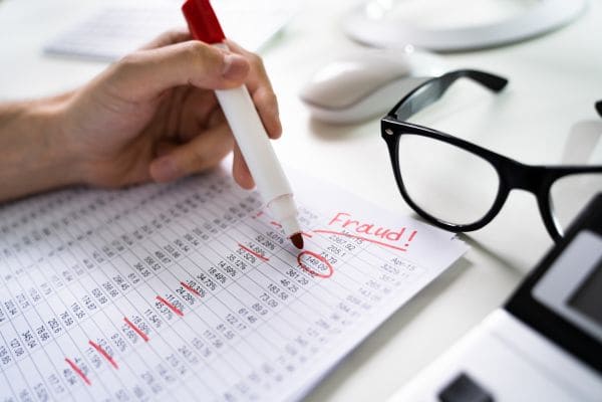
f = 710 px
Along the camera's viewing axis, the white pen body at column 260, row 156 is 34.9 cm out.
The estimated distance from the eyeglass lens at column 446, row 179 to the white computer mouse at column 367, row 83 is 8.3 cm.
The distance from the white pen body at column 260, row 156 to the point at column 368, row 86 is 10.2 cm.
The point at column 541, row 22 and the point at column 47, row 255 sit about 34.7 cm from each other.
